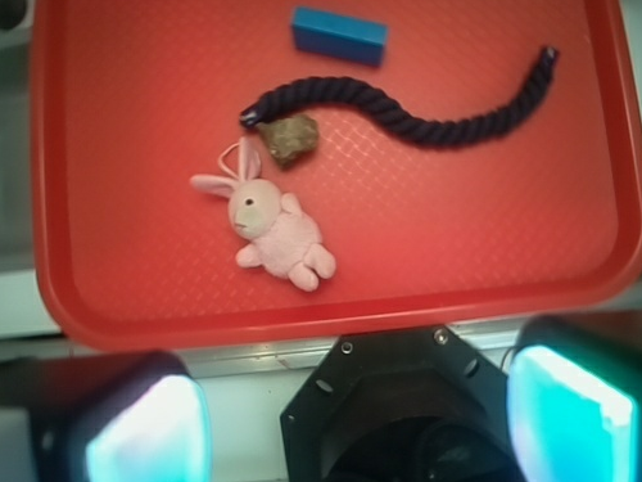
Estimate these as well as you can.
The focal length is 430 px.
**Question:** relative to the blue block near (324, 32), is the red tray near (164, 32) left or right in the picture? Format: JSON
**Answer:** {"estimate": "left"}

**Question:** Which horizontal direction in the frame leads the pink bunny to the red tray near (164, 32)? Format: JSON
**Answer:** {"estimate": "left"}

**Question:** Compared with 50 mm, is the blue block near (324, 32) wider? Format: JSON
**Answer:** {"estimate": false}

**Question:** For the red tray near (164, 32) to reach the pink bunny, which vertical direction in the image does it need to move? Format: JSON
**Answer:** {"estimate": "down"}

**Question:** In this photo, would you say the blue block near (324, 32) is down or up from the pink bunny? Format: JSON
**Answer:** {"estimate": "up"}

